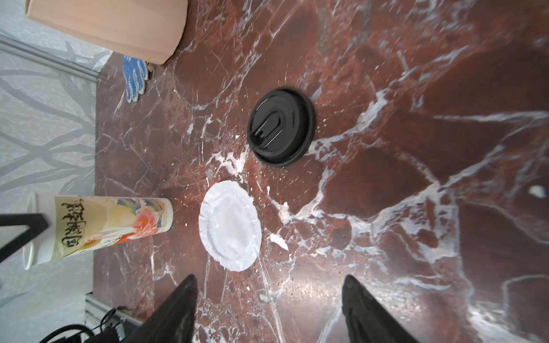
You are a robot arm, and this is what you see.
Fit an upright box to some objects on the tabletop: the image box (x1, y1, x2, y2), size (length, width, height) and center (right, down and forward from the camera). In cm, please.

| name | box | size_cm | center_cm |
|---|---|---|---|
| black plastic cup lid | [247, 87, 315, 167] | [7.7, 7.7, 2.1] | [0.8, -4.8, 22.6] |

